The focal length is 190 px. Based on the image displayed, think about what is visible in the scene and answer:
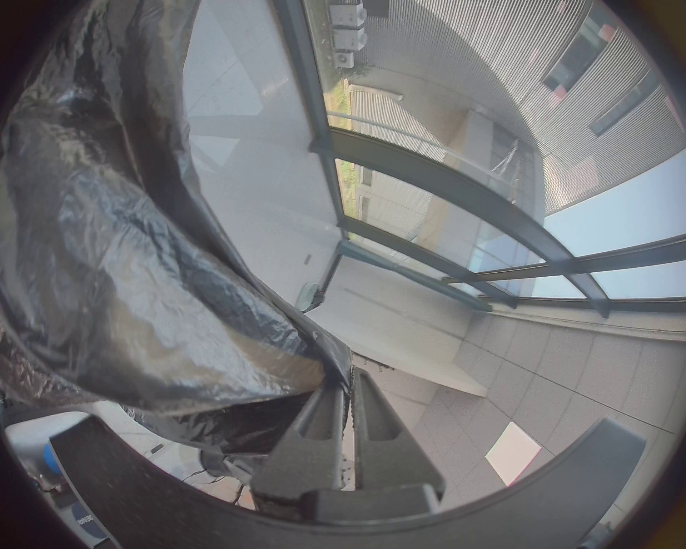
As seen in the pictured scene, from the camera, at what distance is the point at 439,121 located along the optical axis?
61.0 cm

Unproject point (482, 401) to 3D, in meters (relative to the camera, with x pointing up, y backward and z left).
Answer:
(-2.008, -2.123, -2.185)

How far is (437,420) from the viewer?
2.842m

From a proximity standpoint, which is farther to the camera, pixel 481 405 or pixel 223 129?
pixel 481 405

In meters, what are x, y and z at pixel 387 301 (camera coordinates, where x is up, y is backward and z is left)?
(-0.518, -3.404, -0.818)

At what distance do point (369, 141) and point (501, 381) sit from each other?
3.374 meters

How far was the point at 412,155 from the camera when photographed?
0.878 m

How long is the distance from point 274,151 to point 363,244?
7.946 ft

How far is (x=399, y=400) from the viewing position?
3.457m

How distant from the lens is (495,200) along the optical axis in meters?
0.836

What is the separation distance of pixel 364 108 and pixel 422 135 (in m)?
0.313

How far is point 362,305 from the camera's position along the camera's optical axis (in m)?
3.422

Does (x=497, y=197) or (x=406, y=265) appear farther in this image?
(x=406, y=265)

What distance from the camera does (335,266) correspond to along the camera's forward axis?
11.395ft

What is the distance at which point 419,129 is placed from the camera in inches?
27.92

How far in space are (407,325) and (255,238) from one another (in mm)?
3201

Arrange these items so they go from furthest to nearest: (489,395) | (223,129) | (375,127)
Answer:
1. (489,395)
2. (375,127)
3. (223,129)

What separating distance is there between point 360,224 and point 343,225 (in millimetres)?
221

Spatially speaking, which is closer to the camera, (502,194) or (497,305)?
(502,194)

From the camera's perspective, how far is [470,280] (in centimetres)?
219.3

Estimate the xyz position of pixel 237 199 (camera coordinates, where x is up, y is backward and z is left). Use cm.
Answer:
(30.2, -65.8, 43.1)

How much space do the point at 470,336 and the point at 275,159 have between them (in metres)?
4.182

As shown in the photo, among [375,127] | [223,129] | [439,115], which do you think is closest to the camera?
[223,129]
